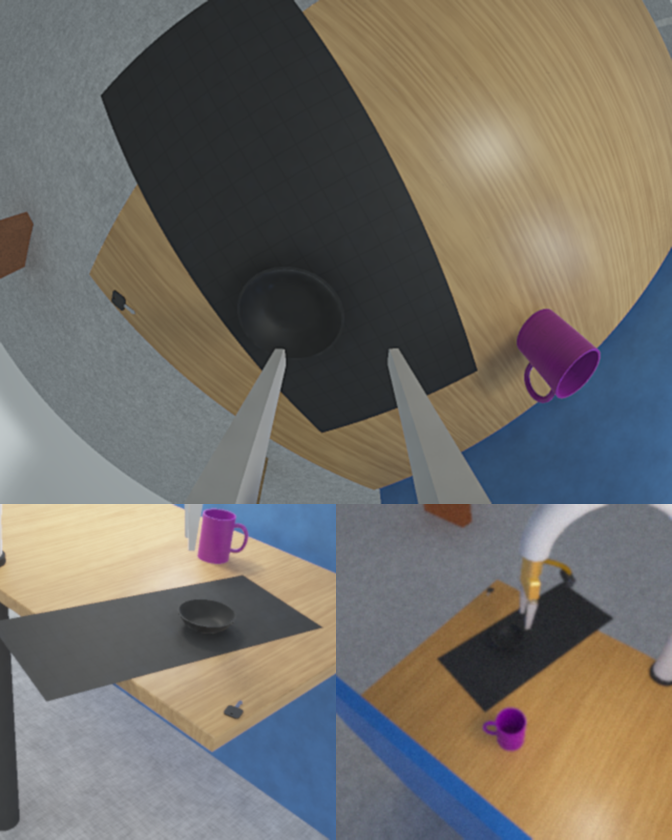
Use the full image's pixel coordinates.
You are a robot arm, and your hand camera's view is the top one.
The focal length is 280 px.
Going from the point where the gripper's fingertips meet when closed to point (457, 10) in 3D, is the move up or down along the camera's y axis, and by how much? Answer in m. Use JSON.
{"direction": "up", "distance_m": 0.332}

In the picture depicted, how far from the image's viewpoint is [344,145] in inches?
10.07

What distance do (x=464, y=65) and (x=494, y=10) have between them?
101 millimetres

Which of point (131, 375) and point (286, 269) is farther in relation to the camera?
point (131, 375)

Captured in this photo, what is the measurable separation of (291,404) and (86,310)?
6.103 ft

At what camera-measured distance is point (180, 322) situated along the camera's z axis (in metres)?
0.320

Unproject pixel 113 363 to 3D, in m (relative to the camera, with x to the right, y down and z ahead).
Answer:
(-1.599, 0.801, 1.410)

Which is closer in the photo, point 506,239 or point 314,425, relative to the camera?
point 506,239

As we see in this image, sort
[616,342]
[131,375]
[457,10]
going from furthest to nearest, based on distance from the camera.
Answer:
[131,375], [616,342], [457,10]

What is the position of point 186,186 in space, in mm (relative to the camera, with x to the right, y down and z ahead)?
(-164, -72, 267)

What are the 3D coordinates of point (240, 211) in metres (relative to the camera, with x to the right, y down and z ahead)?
(-0.100, -0.043, 0.276)

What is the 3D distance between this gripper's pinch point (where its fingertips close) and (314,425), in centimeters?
30.8

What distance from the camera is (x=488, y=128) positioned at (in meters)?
0.246

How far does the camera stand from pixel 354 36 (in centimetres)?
22.0

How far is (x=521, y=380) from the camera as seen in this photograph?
35.5 centimetres

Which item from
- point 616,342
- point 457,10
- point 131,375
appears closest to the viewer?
point 457,10

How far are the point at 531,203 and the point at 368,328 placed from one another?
9.86 inches

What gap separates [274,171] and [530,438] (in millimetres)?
632

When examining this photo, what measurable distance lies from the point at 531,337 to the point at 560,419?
0.884 feet

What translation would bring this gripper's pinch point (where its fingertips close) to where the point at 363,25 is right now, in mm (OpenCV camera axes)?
(28, -293, 61)

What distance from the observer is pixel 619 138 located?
9.13 inches

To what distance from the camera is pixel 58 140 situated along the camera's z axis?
0.947m

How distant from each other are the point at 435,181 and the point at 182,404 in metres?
2.013

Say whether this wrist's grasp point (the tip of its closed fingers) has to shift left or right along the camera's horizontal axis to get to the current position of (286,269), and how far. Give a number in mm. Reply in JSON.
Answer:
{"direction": "left", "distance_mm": 48}

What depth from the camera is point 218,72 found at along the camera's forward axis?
23.0 cm

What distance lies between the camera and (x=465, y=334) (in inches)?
12.65
